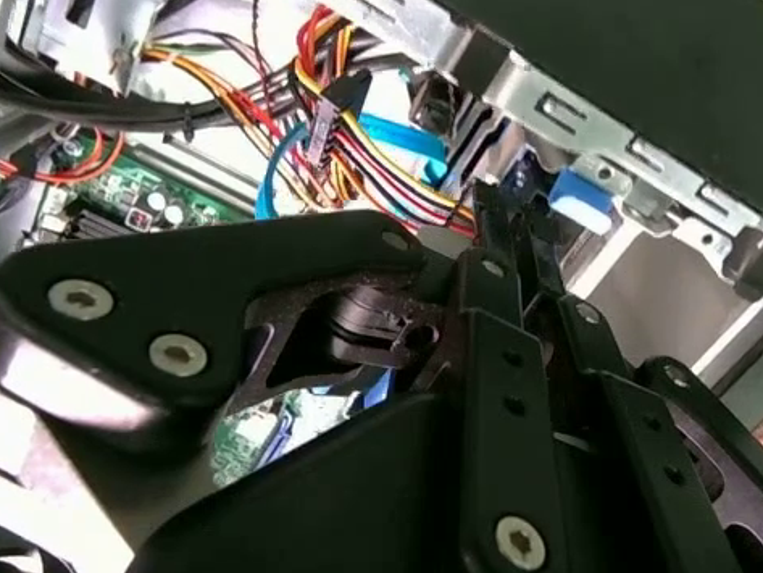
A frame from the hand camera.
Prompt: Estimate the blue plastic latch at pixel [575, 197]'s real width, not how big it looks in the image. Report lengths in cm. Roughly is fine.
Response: Close to 1 centimeter.

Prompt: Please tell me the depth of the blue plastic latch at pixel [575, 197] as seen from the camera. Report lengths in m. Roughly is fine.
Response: Close to 0.16 meters.

